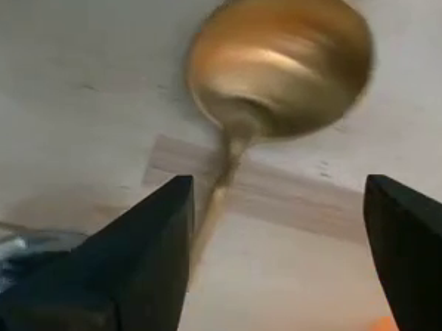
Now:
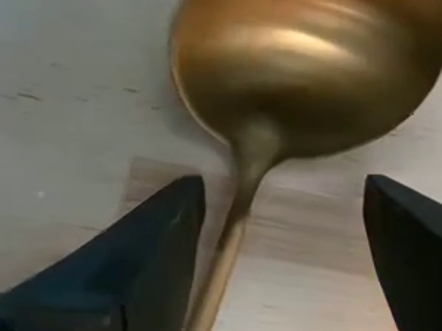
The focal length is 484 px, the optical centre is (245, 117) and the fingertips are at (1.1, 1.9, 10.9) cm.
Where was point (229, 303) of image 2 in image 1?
[213, 249]
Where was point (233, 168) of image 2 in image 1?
[223, 146]
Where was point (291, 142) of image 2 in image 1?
[266, 129]
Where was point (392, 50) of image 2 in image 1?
[335, 73]
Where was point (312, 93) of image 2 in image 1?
[282, 97]
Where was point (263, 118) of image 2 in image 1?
[247, 111]
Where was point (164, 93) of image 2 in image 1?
[182, 90]
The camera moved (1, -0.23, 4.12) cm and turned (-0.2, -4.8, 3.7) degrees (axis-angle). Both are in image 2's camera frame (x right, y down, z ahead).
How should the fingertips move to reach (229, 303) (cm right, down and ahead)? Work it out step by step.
In image 1: (213, 249)
Lens distortion: small
Without the rotation = (213, 249) rotated by (0.2, 4.8, -3.7) degrees = (262, 247)
Disparity in y = 247 - 303 = -56 px
Pixels from centre = 247 - 117 = 130 px
Depth = (focal length * move down - pixels from centre * move ahead) / disparity = (484 * (-0.23) - 130 * 4.12) / (-56) = (-111.32 - 535.6) / (-56) = -646.92 / (-56) = 11.6 cm
Right of the camera = (x - centre x) * depth / focal length = (229 - 245) * 11.6 / 484 = -0.4 cm
Down from the camera = (y - centre y) * depth / focal length = (303 - 117) * 11.6 / 484 = 4.5 cm
Offset = (right, down, depth) - fingertips = (-0.4, 4.5, 11.6) - (1.1, 1.9, 10.9) = (-1.5, 2.6, 0.7) cm
Between the fingers? no
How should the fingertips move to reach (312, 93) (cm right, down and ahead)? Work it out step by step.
In image 1: (282, 97)
Lens distortion: small, but the point shifts too little to triangulate reliably
Estimated depth ≈ 9.8 cm
Right of the camera = (x - centre x) * depth / focal length = (312 - 245) * 9.8 / 484 = 1.4 cm
Down from the camera = (y - centre y) * depth / focal length = (93 - 117) * 9.8 / 484 = -0.5 cm
Offset = (right, down, depth) - fingertips = (1.4, -0.5, 9.8) - (1.1, 1.9, 10.9) = (0.3, -2.4, -1.1) cm
Between the fingers? no
